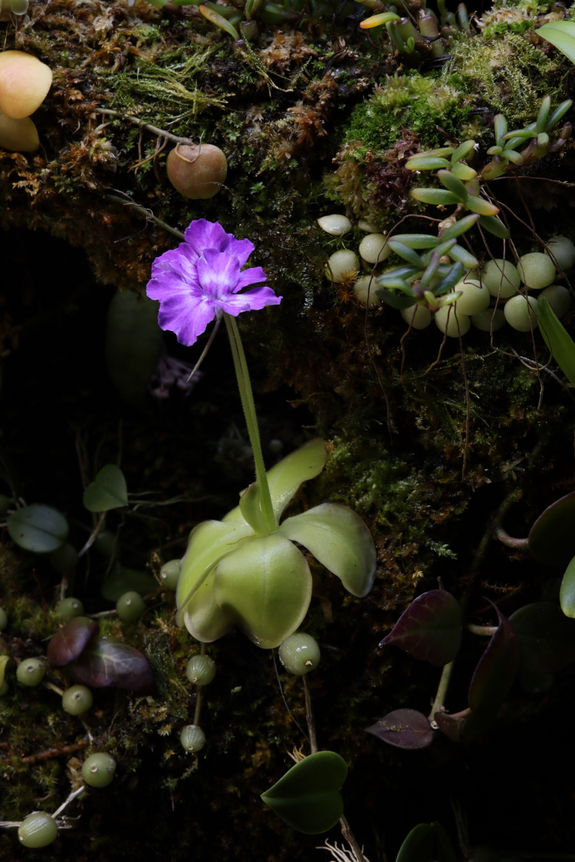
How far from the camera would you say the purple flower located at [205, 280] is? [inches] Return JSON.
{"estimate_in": 7.8}
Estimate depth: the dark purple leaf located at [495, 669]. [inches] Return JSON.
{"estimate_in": 7.8}
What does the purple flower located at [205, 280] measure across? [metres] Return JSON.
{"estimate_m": 0.026}
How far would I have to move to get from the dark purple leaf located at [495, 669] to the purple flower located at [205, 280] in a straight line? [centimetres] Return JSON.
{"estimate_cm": 12.1}
